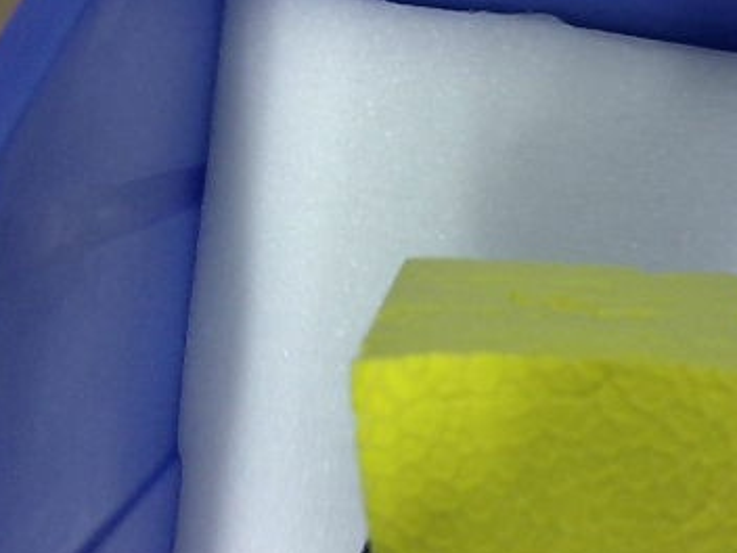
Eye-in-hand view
Is the point at column 42, row 522 in front of the point at column 396, row 112, as seen from the camera?
Answer: yep
Can you tell how far the point at column 183, row 118 is from the camera in cm? Round it. Use a full sentence.
Answer: The point at column 183, row 118 sits 25 centimeters from the camera.
Give the depth of the point at column 522, row 174 relative to the camera. Give it in cm. Round it. Use a full sentence.
Answer: The camera is separated from the point at column 522, row 174 by 26 centimeters.
Could you work out the distance between the point at column 522, row 174 and the point at column 396, row 112 in cm? Round it. Use a full sentence.
Answer: The actual distance between the point at column 522, row 174 and the point at column 396, row 112 is close to 4 centimeters.
What's the camera depth reading for the point at column 560, row 128 in cm? Round it. Use a full sentence.
Answer: The camera is separated from the point at column 560, row 128 by 25 centimeters.
For this image, determine the depth of the point at column 677, row 19. Give it in cm. Round it. Use a full sentence.
Answer: The point at column 677, row 19 sits 24 centimeters from the camera.
